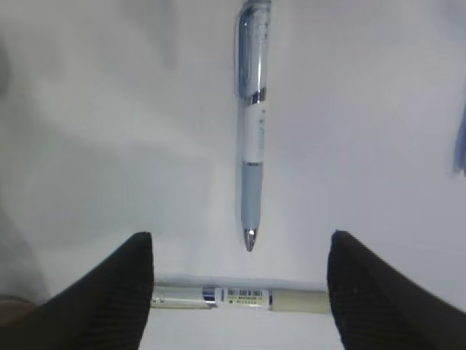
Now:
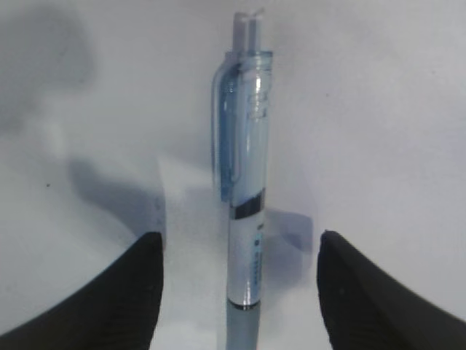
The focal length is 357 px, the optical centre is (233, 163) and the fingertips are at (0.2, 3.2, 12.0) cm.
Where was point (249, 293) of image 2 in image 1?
[255, 154]
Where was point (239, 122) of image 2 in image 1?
[250, 42]
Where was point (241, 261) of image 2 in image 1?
[250, 132]
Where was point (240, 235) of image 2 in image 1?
[250, 116]
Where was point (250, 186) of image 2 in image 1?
[256, 84]
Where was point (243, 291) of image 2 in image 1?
[252, 152]
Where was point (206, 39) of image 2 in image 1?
out of view
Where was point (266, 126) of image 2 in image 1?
[267, 45]
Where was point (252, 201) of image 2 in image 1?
[258, 94]
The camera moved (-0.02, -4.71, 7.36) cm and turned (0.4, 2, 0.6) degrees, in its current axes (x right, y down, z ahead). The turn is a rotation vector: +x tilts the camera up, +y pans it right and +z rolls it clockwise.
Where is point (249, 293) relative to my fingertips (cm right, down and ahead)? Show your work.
Same point in image 1: (255, 154)
Lens distortion: small
With the camera's turn undone = (255, 154) rotated by (-0.4, -2, -0.6) degrees = (242, 156)
Parallax in y = 156 - 293 = -137 px
Pixels from centre = 156 - 163 = -7 px
Depth = (focal length * move down - pixels from centre * move ahead) / parallax = (357 * (-4.71) - (-7) * 7.36) / (-137) = (-1681.47 - (-51.52)) / (-137) = -1629.95 / (-137) = 11.9 cm
Right of the camera = (x - centre x) * depth / focal length = (249 - 233) * 11.9 / 357 = 0.5 cm
Down from the camera = (y - centre y) * depth / focal length = (293 - 163) * 11.9 / 357 = 4.3 cm
Offset = (right, down, depth) - fingertips = (0.5, 4.3, 11.9) - (0.2, 3.2, 12.0) = (0.3, 1.1, -0.1) cm
Between the fingers? maybe
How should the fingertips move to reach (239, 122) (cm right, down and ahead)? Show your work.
Same point in image 1: (250, 42)
Lens distortion: small
With the camera's turn undone = (250, 42) rotated by (-0.4, -2, -0.6) degrees = (236, 45)
Parallax in y = 45 - 122 = -77 px
Pixels from centre = 45 - 163 = -118 px
Depth = (focal length * move down - pixels from centre * move ahead) / parallax = (357 * (-4.71) - (-118) * 7.36) / (-77) = (-1681.47 - (-868.48)) / (-77) = -812.99 / (-77) = 10.6 cm
Right of the camera = (x - centre x) * depth / focal length = (239 - 233) * 10.6 / 357 = 0.2 cm
Down from the camera = (y - centre y) * depth / focal length = (122 - 163) * 10.6 / 357 = -1.2 cm
Offset = (right, down, depth) - fingertips = (0.2, -1.2, 10.6) - (0.2, 3.2, 12.0) = (0.0, -4.4, -1.4) cm
Between the fingers? no
